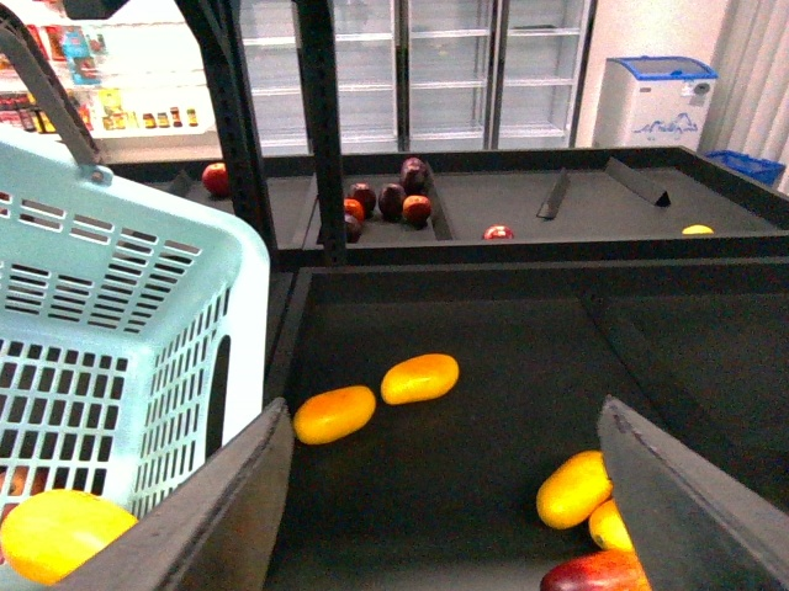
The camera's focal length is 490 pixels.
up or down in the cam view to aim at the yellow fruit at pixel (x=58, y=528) Down
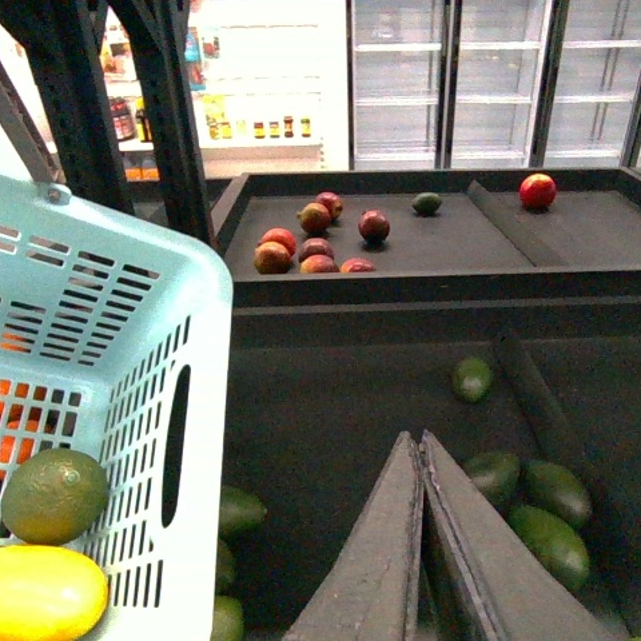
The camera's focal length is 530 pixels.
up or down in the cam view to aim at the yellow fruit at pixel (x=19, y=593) Down
